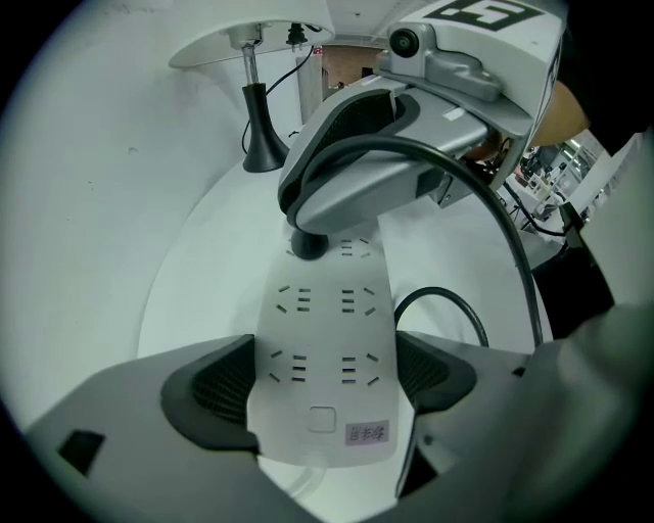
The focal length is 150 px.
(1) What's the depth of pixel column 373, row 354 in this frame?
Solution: 8.4 cm
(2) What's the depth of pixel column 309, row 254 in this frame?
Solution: 10.9 cm
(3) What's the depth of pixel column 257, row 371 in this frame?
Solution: 6.7 cm
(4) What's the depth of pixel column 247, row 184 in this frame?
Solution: 20.8 cm
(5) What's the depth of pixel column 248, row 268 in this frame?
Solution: 13.9 cm
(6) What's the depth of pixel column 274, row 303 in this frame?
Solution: 9.9 cm
